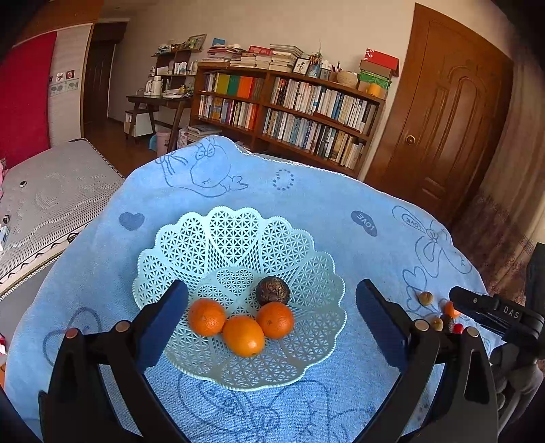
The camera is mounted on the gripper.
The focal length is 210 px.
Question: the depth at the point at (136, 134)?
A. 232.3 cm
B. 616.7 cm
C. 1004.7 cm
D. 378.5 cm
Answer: A.

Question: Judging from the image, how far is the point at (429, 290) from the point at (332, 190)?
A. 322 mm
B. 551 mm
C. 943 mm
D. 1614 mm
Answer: A.

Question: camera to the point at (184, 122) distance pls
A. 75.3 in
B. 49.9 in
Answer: A.

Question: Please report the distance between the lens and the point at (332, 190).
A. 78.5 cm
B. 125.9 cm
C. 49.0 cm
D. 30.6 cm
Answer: C.

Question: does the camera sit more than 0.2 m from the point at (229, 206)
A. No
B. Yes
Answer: B.

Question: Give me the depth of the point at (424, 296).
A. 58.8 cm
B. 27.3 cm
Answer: B.

